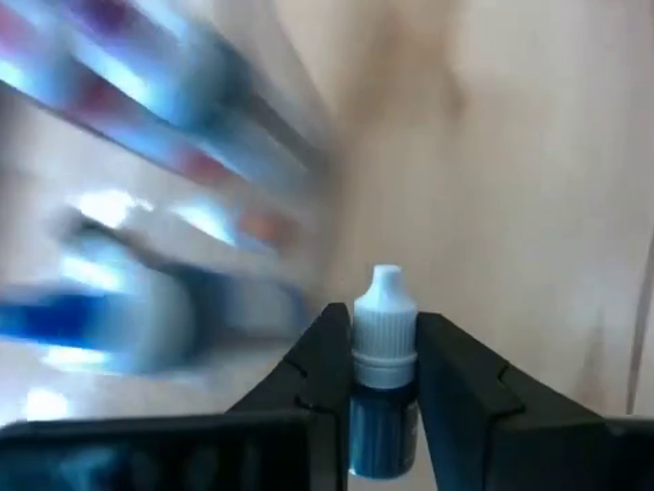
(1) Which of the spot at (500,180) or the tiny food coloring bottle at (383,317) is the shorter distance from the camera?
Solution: The tiny food coloring bottle at (383,317).
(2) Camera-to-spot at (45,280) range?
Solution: 24.9 cm.
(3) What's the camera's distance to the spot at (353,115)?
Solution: 19.9 cm.
